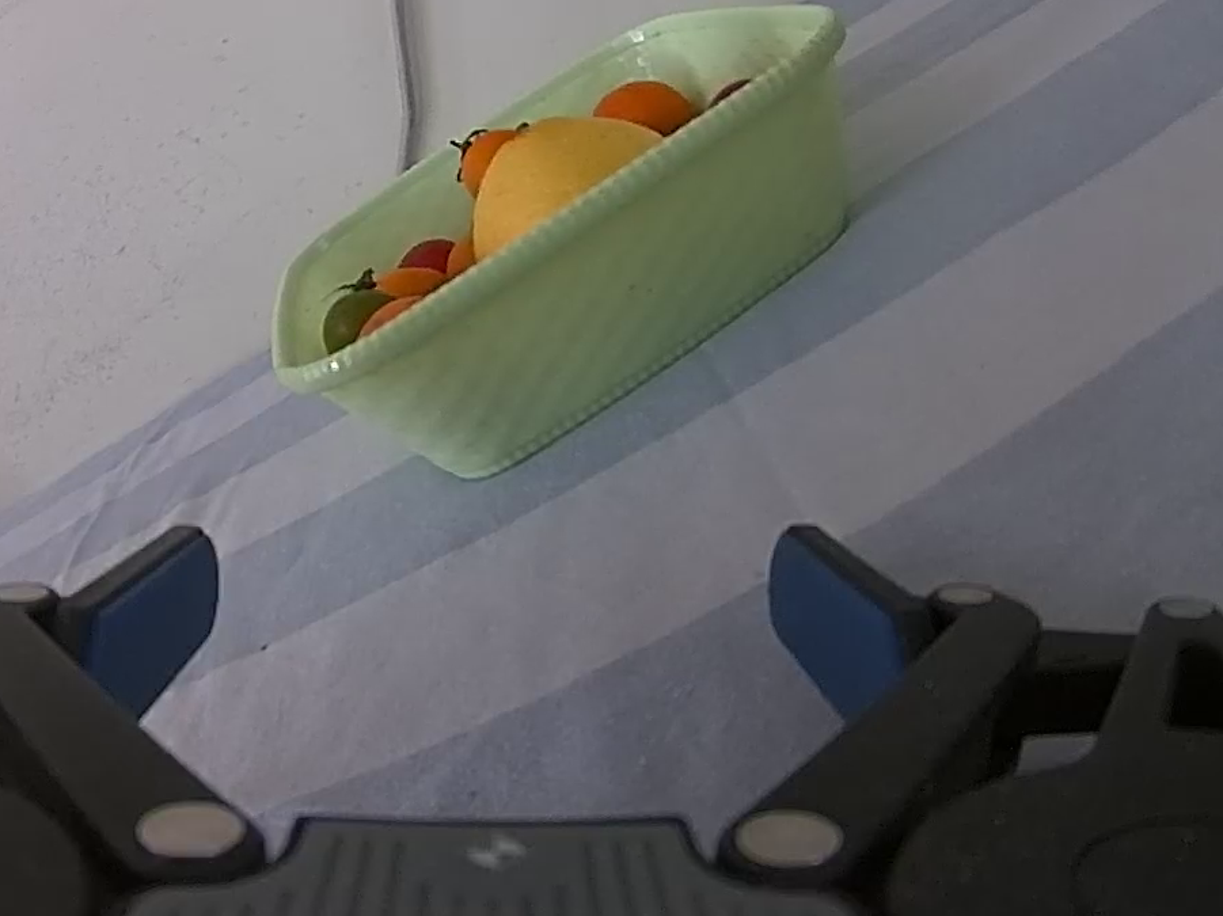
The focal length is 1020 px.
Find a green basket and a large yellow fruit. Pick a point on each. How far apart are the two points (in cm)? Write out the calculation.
Green basket: pixel (554, 327), depth ~ 23.4 cm
Large yellow fruit: pixel (562, 155), depth ~ 25.1 cm
Gap across the image ~ 4.3 cm
Depth gap = 25.1 - 23.4 = 1.7 cm
Distance = sqrt(gap across the image**2 + depth gap**2) = sqrt(4.3**2 + 1.7**2) = 4.6 cm
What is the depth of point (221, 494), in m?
0.361
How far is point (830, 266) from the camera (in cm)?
24.6
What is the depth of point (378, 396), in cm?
23.4
